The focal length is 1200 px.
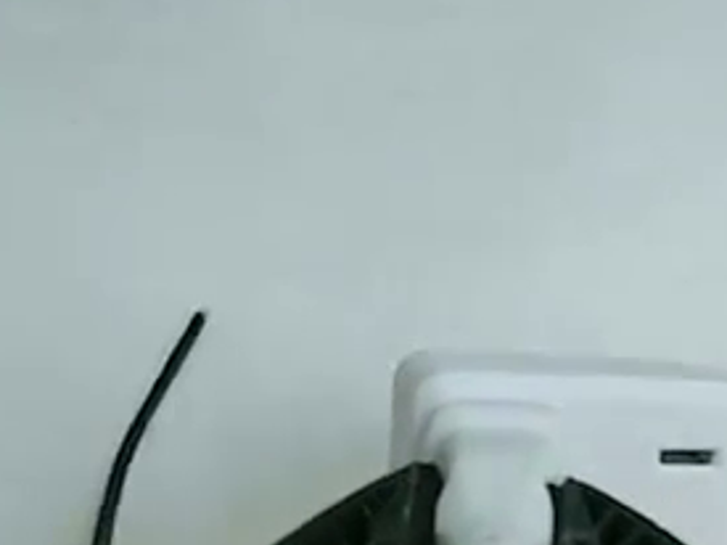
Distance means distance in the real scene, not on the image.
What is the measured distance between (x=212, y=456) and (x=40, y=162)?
0.105 m

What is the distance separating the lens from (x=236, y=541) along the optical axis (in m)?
0.254

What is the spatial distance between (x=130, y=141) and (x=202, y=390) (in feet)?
0.268

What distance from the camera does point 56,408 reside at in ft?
0.930

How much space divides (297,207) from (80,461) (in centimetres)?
7.9

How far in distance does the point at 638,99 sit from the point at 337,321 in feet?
0.309

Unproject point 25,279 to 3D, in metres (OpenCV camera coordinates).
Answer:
(-0.082, 0.002, 0.307)

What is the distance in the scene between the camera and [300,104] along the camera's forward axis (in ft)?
1.050

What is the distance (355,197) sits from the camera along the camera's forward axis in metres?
0.299

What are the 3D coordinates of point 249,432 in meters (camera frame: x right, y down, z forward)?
(-0.025, 0.035, 0.268)

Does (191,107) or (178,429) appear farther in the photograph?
(191,107)

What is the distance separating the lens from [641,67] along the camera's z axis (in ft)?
0.992

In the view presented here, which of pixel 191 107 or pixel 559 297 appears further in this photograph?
pixel 191 107

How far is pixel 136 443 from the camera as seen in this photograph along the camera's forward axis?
10.73 inches

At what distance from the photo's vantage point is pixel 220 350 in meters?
0.282

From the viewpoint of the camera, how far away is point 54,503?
0.884 feet
